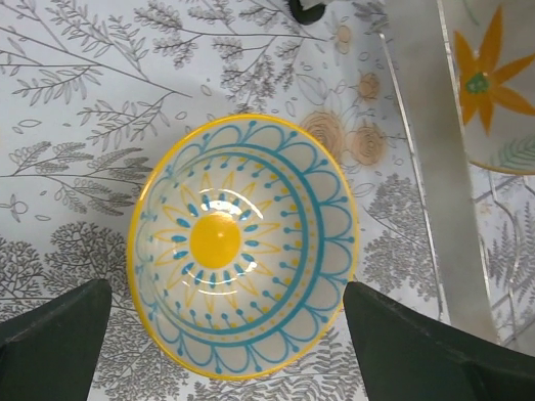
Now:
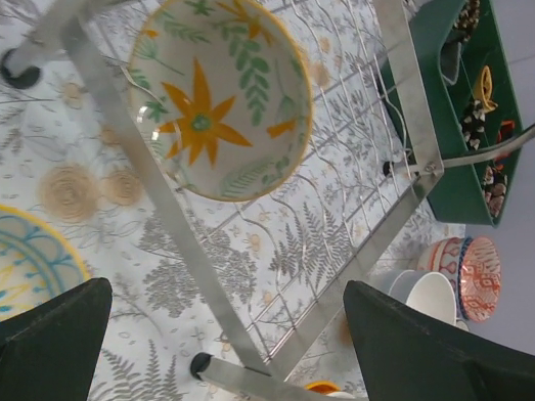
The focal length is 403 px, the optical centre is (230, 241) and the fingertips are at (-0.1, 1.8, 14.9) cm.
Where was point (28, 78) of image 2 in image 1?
[313, 13]
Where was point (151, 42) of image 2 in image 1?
out of view
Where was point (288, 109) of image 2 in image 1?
out of view
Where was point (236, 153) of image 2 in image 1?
[517, 123]
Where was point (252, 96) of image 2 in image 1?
out of view
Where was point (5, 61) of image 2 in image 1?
out of view
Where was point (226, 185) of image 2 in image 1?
[507, 155]
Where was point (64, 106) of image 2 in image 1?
[333, 49]
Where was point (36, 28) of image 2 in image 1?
out of view
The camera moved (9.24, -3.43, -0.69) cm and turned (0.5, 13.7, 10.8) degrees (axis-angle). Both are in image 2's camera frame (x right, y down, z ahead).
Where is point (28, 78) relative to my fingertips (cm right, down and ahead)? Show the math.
Match in image 1: (313, 13)
Lens distortion: small
With the camera's turn undone = (313, 13) rotated by (-0.5, -13.7, -10.8) degrees = (173, 17)
Shift in x = 173 - 28 = 145 px
Pixels from centre = 173 - 230 = -57 px
Depth = (focal length × move right - pixels from centre × move ahead) / shift = (403 × 9.24 - (-57) × (-0.69)) / 145 = (3723.72 - 39.33) / 145 = 3684.39 / 145 = 25.4 cm
Right of the camera ≈ -12.9 cm
Down from the camera ≈ -10.4 cm
Offset = (right, down, depth) - fingertips = (-12.9, -10.4, 25.4) - (-0.1, 1.8, 14.9) = (-12.8, -12.2, 10.5) cm
Would the fingertips close on that exact spot? no
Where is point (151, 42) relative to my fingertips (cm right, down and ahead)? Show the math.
Match in image 1: out of view, so can't triangulate
Depth by eye ≈ 23.6 cm
Right of the camera = (x - centre x) × depth / focal length = (151 - 230) × 23.6 / 403 = -4.6 cm
Down from the camera = (y - centre y) × depth / focal length = (42 - 241) × 23.6 / 403 = -11.7 cm
Offset = (right, down, depth) - fingertips = (-4.6, -11.7, 23.6) - (-0.1, 1.8, 14.9) = (-4.5, -13.5, 8.7) cm
Would the fingertips close on that exact spot? no
